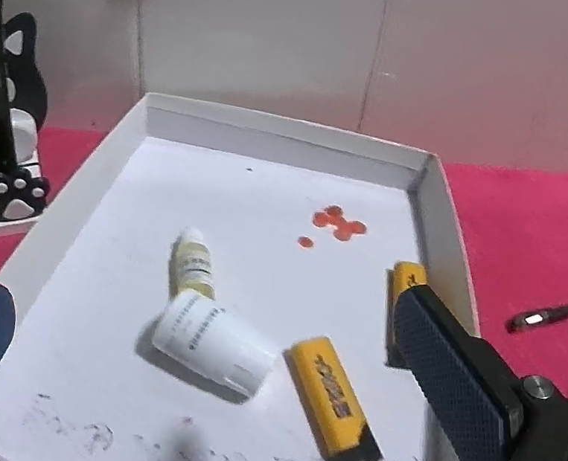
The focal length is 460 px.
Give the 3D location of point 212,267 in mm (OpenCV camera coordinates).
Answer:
(-45, 24, 292)

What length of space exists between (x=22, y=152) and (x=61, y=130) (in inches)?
2.81

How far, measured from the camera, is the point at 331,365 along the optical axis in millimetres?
239

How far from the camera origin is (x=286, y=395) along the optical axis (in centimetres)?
23.5

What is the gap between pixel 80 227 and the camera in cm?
28.7

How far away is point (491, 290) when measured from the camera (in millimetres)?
320

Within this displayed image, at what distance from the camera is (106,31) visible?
31.9cm

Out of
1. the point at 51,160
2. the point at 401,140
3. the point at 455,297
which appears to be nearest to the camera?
the point at 455,297

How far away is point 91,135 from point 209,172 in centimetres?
11.5

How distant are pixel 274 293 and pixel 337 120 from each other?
18.5 cm

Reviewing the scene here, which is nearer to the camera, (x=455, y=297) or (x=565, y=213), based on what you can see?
(x=455, y=297)

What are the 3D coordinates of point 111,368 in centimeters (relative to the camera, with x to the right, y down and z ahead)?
(-8.8, 7.6, 22.5)

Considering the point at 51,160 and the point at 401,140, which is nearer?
the point at 51,160

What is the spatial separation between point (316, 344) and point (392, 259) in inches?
4.22

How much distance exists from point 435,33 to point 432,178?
0.123 meters

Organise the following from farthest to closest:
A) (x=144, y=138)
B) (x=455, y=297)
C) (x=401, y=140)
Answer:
(x=401, y=140) → (x=144, y=138) → (x=455, y=297)

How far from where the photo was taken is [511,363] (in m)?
0.272

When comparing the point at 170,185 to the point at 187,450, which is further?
the point at 170,185

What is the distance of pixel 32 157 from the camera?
321mm

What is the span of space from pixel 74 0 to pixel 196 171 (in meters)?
0.171

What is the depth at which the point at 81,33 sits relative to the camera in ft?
1.040

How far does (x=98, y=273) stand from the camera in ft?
0.882

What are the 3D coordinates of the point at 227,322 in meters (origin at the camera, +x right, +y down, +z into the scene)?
(-0.026, 0.045, 0.219)
